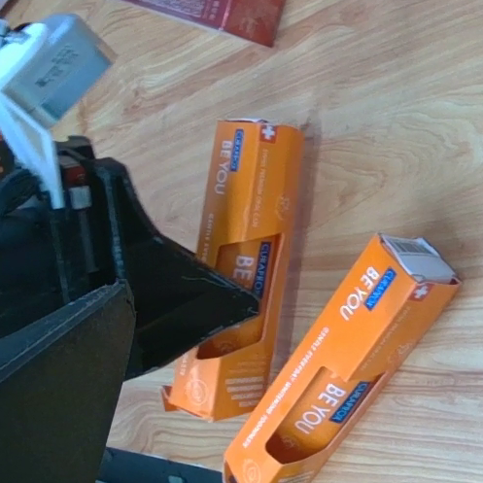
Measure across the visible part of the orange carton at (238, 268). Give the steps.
True size ≈ 16.2 cm
Edge pixels: (207, 419), (269, 123)
Apparent size = √((269 − 207)² + (419 − 123)²) = 302 px
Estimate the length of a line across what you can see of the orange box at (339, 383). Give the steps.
True size ≈ 4.4 cm
Edge pixels: (296, 350), (366, 403)
Apparent size = √((366 − 296)² + (403 − 350)²) = 88 px
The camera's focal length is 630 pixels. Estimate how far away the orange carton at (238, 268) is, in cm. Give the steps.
Distance from the camera = focal length × true size ÷ apparent size = 630 × 16.2 ÷ 302 = 33.8 cm
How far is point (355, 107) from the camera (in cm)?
34.3
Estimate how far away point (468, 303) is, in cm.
28.8
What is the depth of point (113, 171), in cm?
26.1
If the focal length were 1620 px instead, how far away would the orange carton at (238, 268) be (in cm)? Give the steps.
Distance from the camera = focal length × true size ÷ apparent size = 1620 × 16.2 ÷ 302 = 86.9 cm
